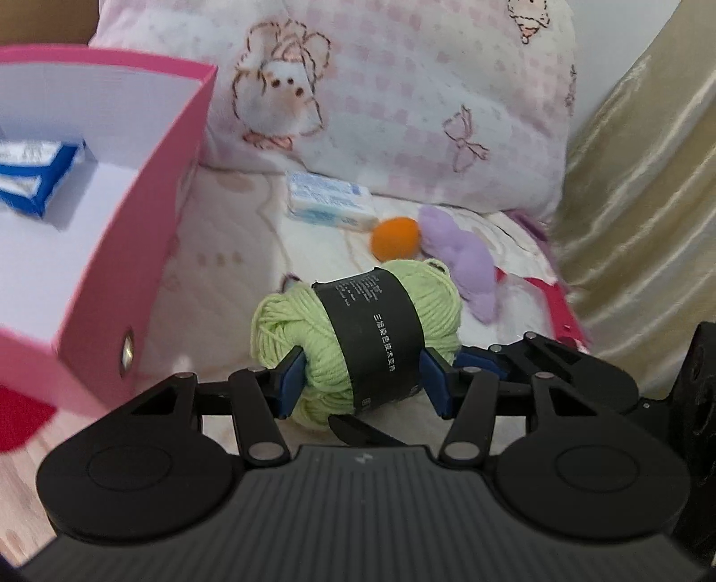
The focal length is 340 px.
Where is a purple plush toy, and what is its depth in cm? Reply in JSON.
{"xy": [461, 249], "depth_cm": 29.8}
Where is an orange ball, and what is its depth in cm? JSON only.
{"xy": [396, 237], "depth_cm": 28.0}
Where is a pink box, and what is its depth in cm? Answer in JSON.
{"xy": [145, 105], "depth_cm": 18.4}
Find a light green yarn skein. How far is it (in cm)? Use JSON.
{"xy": [291, 318], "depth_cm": 14.5}
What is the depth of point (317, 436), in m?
0.178
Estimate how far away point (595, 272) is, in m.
0.654
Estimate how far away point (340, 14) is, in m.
0.245
